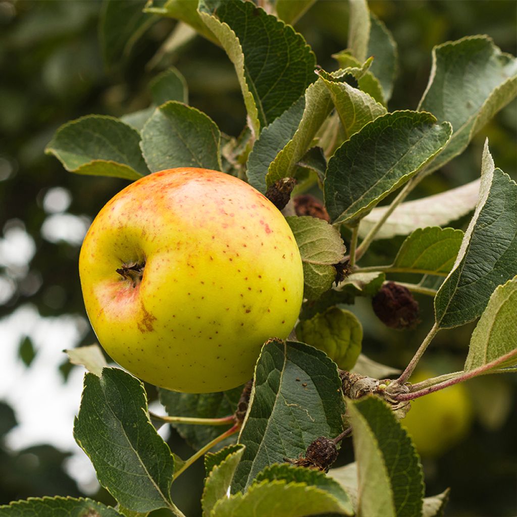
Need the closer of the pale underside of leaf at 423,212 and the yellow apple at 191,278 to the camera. The yellow apple
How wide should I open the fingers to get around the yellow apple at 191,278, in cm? 6.8 cm
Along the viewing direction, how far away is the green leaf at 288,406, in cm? 31.7 cm
